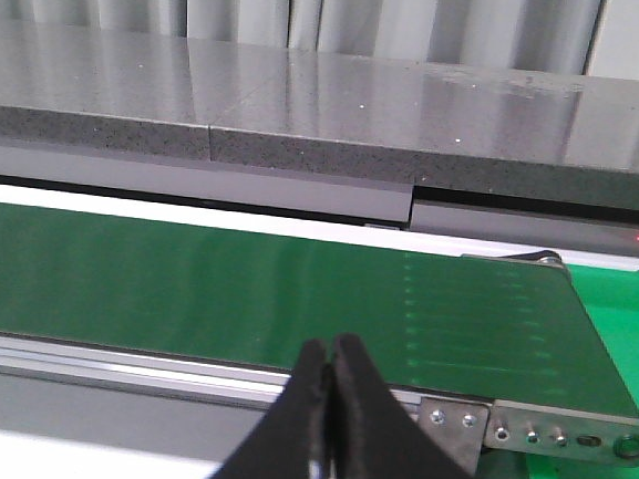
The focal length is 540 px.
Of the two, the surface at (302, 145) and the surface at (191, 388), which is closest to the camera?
the surface at (191, 388)
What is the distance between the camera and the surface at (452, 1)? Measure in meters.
1.068m
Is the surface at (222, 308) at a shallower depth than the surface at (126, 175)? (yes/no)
yes
